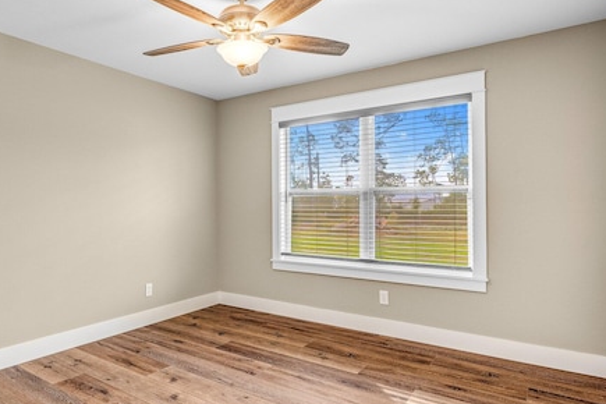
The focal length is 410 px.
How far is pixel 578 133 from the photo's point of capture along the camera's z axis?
10.5 feet

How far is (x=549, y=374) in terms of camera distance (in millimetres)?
3139

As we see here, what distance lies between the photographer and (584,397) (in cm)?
278

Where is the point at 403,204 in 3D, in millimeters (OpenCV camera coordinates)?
(873, 22, 3873)

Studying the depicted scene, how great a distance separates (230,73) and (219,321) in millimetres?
2457

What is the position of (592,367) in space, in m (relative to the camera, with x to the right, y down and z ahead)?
(1.97, 1.14, 3.14)

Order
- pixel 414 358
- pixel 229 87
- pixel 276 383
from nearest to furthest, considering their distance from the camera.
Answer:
pixel 276 383 → pixel 414 358 → pixel 229 87

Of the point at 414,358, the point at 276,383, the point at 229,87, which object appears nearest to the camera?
the point at 276,383

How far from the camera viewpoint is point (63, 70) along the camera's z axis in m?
3.19

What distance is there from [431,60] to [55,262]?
140 inches

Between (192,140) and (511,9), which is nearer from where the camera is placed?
(511,9)

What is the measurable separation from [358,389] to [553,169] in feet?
6.93

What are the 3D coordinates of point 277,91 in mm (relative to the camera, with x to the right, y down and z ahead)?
(-294, -1190, 4468)

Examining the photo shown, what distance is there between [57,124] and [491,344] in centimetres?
389

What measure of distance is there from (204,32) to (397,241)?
7.97ft

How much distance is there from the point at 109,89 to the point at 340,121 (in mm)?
2221

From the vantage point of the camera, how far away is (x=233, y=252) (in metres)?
4.76

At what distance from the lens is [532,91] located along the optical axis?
11.0 ft

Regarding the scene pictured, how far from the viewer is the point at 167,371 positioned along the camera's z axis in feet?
9.44

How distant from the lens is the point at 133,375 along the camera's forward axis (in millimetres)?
2770

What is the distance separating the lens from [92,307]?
3405 millimetres

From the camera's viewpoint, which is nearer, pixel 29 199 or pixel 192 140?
pixel 29 199
